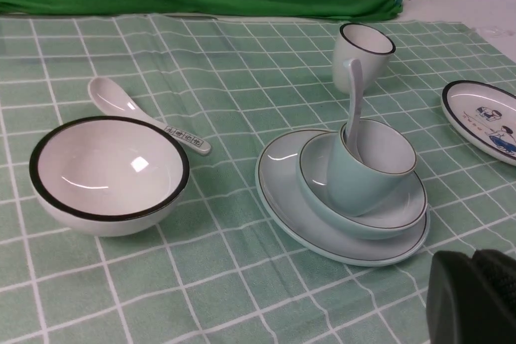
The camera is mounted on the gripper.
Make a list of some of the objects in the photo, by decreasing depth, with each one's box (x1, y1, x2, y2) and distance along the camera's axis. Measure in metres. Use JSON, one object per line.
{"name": "white spoon", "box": [88, 77, 211, 156], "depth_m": 0.452}
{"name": "light blue bowl", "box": [296, 132, 427, 239], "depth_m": 0.433}
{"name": "light blue plate", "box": [255, 129, 430, 266], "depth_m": 0.429}
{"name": "light blue cup", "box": [327, 119, 417, 217], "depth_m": 0.389}
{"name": "white spoon", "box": [344, 59, 363, 161], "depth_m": 0.371}

